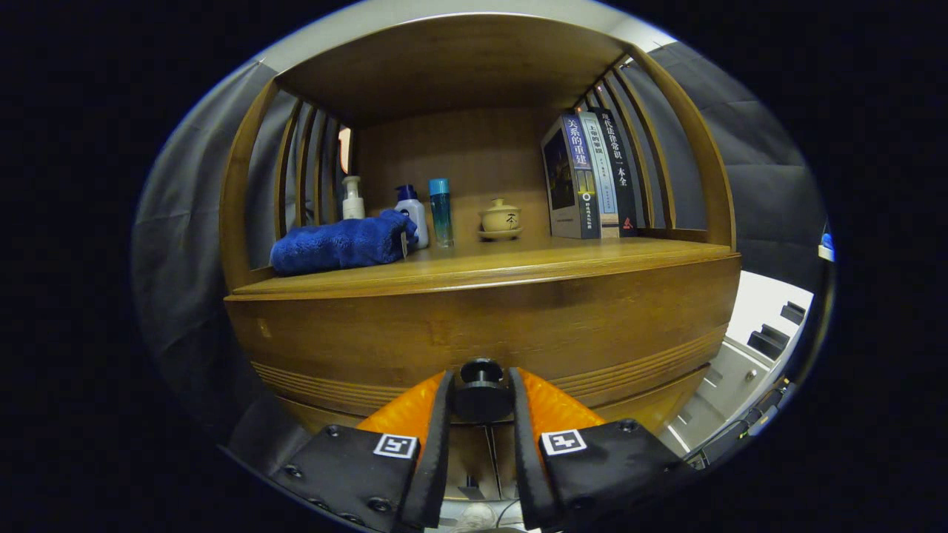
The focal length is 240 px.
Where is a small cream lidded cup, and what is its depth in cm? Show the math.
Pixel: (500, 218)
Opposite edges: (481, 219), (519, 219)
Size in pixels = 519 - 481 = 38 px
Physical size ≈ 7.1 cm
Depth = focal length × physical size / size in pixels = 240 × 7.1 / 38 = 44.8 cm
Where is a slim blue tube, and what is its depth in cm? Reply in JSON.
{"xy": [440, 210], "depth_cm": 43.4}
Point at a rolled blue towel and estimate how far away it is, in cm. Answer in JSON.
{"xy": [337, 244], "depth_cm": 22.9}
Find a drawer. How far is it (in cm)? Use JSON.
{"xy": [415, 340], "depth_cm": 16.3}
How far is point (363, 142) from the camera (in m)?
0.464
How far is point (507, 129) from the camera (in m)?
0.465
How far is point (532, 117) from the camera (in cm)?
45.6
